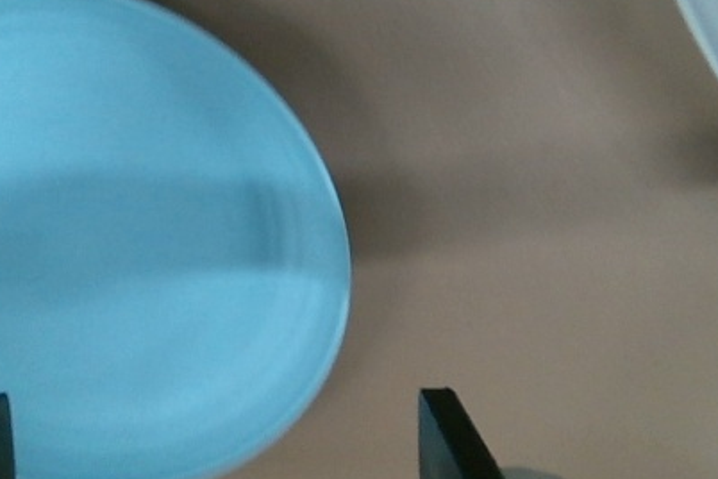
How far vertically does the blue plate at (34, 193) sit from the gripper's forward line, in the gripper's own frame? Answer in a sentence. Aligning the fingers with the blue plate at (34, 193), as seen in the wrist camera, takes a vertical move of 3.3 cm up.
Must the jaws be moved left so they line up with the blue plate at (34, 193)? True or false? true
How far past the fingertips, in the pointing direction, is the blue plate at (34, 193)? Answer in a sentence. Counting only the direction the gripper points, the blue plate at (34, 193) is ahead of the jaw tips by 9.2 cm.
